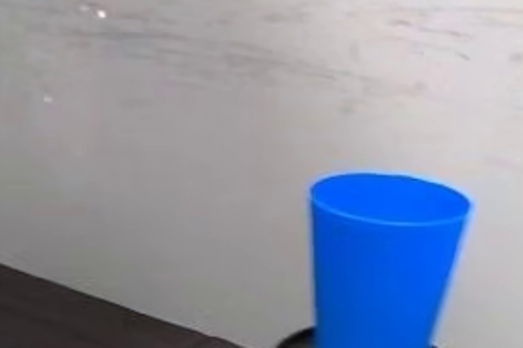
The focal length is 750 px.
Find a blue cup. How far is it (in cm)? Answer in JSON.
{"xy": [388, 229], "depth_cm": 26.7}
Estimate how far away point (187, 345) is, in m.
0.52
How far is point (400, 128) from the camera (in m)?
0.72
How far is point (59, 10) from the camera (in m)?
0.91
